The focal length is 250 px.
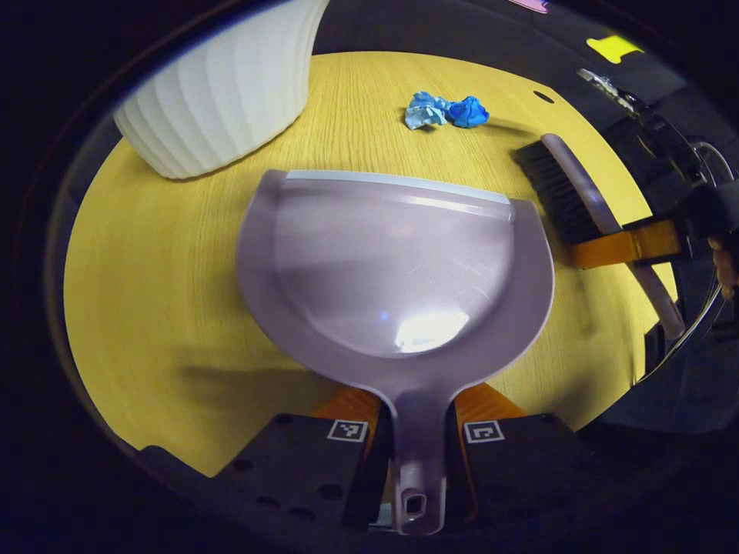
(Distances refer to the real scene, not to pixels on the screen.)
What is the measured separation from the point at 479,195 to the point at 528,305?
3.66 inches

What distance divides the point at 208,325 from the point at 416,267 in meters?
0.157

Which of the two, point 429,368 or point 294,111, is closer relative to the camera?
point 429,368

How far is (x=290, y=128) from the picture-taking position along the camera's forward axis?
0.199 m

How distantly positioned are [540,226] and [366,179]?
0.418ft

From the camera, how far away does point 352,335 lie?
143mm

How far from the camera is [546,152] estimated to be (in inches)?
7.19

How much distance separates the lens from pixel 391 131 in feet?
0.664

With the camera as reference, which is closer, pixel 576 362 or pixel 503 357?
pixel 503 357

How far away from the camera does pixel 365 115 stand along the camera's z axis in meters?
0.207

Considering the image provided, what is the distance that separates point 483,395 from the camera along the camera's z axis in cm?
9.4

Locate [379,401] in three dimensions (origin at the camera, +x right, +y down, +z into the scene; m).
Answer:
(0.002, 0.066, 0.102)

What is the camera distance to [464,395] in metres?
0.096

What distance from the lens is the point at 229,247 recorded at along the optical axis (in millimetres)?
165

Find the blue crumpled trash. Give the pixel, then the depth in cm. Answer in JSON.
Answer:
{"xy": [446, 111], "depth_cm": 20.2}

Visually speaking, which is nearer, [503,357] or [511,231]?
[503,357]

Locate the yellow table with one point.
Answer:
(155, 308)

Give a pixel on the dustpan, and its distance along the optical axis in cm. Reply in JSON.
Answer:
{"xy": [393, 261], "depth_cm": 15.4}

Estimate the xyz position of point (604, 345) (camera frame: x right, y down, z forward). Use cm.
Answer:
(24.2, 8.4, 16.0)

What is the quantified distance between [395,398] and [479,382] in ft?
0.141
